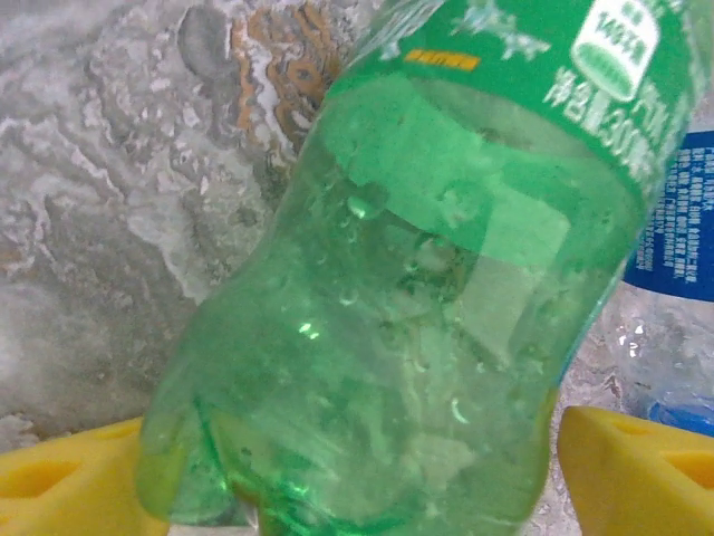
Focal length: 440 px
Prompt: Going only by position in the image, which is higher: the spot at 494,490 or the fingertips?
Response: The fingertips

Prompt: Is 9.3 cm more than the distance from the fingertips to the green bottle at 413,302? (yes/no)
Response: Yes

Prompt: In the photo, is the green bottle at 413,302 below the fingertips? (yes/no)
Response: No

